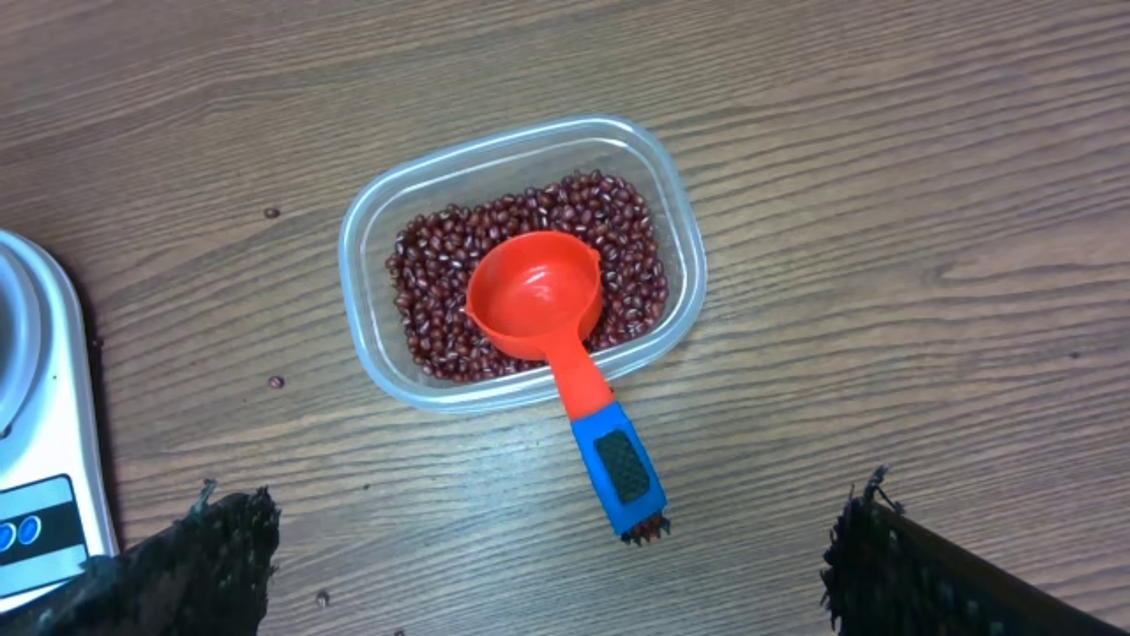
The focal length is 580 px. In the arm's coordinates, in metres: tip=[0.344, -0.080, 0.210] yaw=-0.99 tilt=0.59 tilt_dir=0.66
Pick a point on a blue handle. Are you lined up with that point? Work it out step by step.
Blue handle: at (622, 470)
Where the gripper would land: (578, 459)
Offset right in the image ~ 0.016 m
Offset up in the image ~ -0.003 m
Image right, in the arm's axes = (cos(yaw), sin(yaw)) = (cos(-0.99), sin(-0.99)) = (0.549, -0.836)
Image up, in the arm's axes = (-sin(yaw), cos(yaw)) = (0.836, 0.549)
Move = offset right * image right + offset up * image up = 0.016 * (0.549, -0.836) + (-0.003) * (0.836, 0.549) = (0.006, -0.015) m
Goal = tip + move = (0.344, -0.080) + (0.006, -0.015) = (0.350, -0.095) m
Distance to move = sqrt(0.006**2 + (-0.015)**2) = 0.016 m
Lined up (within 0.02 m)? 0.016 < 0.02, so yes
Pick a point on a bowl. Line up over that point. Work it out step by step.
Bowl: at (484, 168)
Where the gripper would land: (578, 459)
Offset right in the image ~ -0.045 m
Offset up in the image ~ 0.130 m
Image right, in the arm's axes = (cos(yaw), sin(yaw)) = (cos(-0.99), sin(-0.99)) = (0.549, -0.836)
Image up, in the arm's axes = (-sin(yaw), cos(yaw)) = (0.836, 0.549)
Move = offset right * image right + offset up * image up = -0.045 * (0.549, -0.836) + 0.130 * (0.836, 0.549) = (0.084, 0.109) m
Goal = tip + move = (0.344, -0.080) + (0.084, 0.109) = (0.428, 0.029) m
Distance to move = sqrt(0.084**2 + 0.109**2) = 0.138 m
Lined up before the move (within 0.02 m)? 0.138 >= 0.02, so no
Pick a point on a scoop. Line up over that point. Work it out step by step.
Scoop: at (535, 280)
Where the gripper would land: (578, 459)
Offset right in the image ~ -0.024 m
Offset up in the image ~ 0.084 m
Image right, in the arm's axes = (cos(yaw), sin(yaw)) = (cos(-0.99), sin(-0.99)) = (0.549, -0.836)
Image up, in the arm's axes = (-sin(yaw), cos(yaw)) = (0.836, 0.549)
Move = offset right * image right + offset up * image up = -0.024 * (0.549, -0.836) + 0.084 * (0.836, 0.549) = (0.057, 0.066) m
Goal = tip + move = (0.344, -0.080) + (0.057, 0.066) = (0.401, -0.014) m
Distance to move = sqrt(0.057**2 + 0.066**2) = 0.087 m
Lined up before the move (within 0.02 m)? 0.087 >= 0.02, so no
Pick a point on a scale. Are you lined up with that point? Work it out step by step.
Scale: at (57, 530)
Where the gripper would land: (578, 459)
Offset right in the image ~ -0.281 m
Offset up in the image ~ -0.048 m
Image right, in the arm's axes = (cos(yaw), sin(yaw)) = (cos(-0.99), sin(-0.99)) = (0.549, -0.836)
Image up, in the arm's axes = (-sin(yaw), cos(yaw)) = (0.836, 0.549)
Move = offset right * image right + offset up * image up = -0.281 * (0.549, -0.836) + (-0.048) * (0.836, 0.549) = (-0.194, 0.209) m
Goal = tip + move = (0.344, -0.080) + (-0.194, 0.209) = (0.150, 0.129) m
Distance to move = sqrt((-0.194)**2 + 0.209**2) = 0.285 m
Lined up (within 0.02 m)? 0.285 >= 0.02, so no
